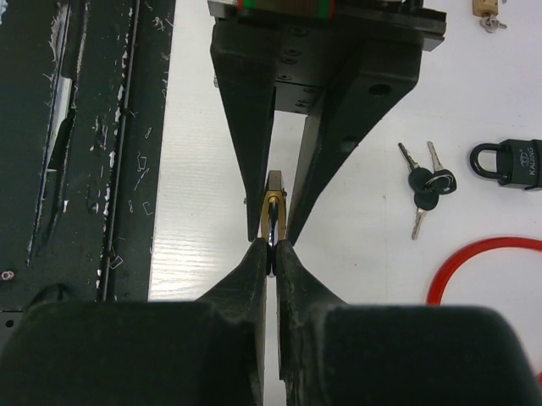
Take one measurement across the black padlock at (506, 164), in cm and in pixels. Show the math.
Actual span ≈ 5.0 cm
Endpoints: (506, 140), (506, 184)
Span in pixels = 184 - 140 = 44 px
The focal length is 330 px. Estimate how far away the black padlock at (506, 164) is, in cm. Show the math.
Distance = focal length · actual span / span in pixels = 330 · 5.0 / 44 = 37.5 cm
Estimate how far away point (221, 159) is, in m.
0.339
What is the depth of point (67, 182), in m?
0.313
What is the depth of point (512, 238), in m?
0.367
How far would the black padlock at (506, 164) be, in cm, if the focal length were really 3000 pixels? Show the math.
Distance = focal length · actual span / span in pixels = 3000 · 5.0 / 44 = 340.9 cm
